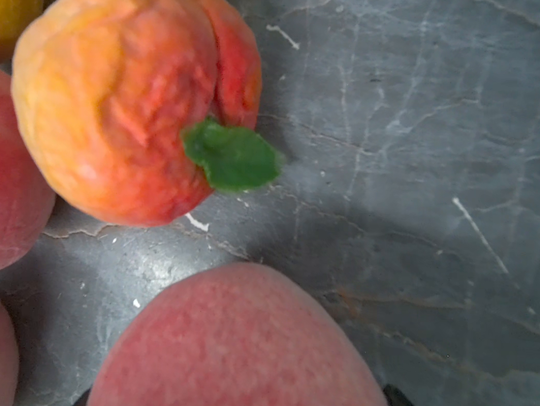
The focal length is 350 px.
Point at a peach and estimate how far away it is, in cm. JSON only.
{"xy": [237, 390], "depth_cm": 6.4}
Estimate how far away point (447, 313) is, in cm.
10.5
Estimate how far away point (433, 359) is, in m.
0.106
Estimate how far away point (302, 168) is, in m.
0.123
